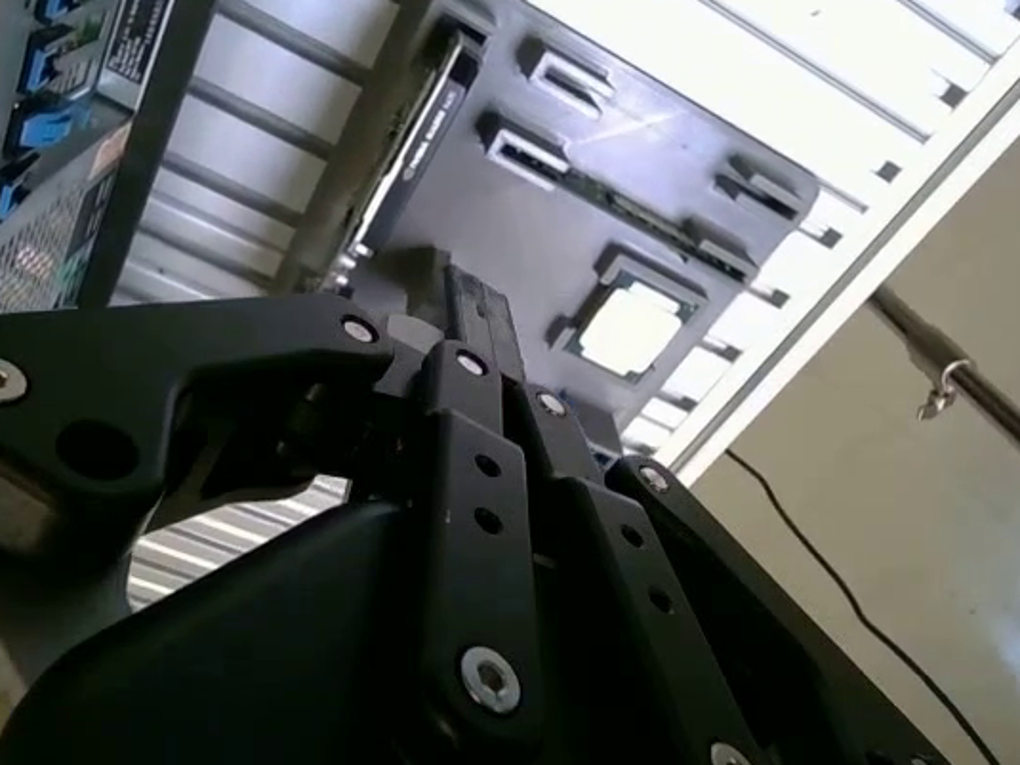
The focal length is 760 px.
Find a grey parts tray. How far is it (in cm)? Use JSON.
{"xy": [506, 147], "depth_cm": 33.3}
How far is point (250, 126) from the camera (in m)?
0.35
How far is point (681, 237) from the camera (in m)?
0.36
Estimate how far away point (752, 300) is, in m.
0.40
